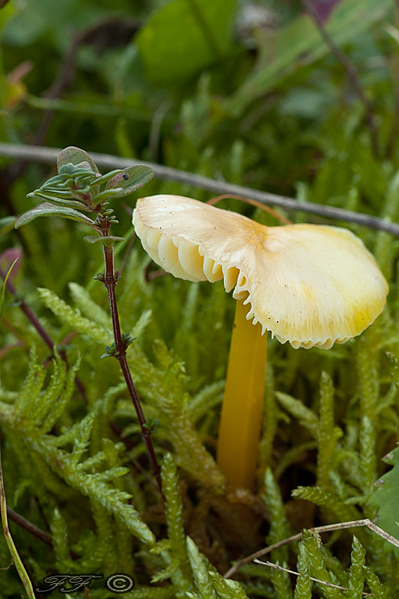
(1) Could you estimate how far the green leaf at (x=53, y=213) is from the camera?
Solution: About 9.1cm
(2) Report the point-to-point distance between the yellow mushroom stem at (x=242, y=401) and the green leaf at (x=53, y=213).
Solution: About 4.1cm
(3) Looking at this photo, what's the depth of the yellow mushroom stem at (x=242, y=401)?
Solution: About 11.6cm
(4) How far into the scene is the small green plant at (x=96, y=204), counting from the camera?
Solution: About 9.1cm
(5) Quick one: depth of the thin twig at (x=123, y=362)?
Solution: About 10.2cm
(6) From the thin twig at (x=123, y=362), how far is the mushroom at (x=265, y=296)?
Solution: About 2.0cm
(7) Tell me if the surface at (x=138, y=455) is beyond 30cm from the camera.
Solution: No
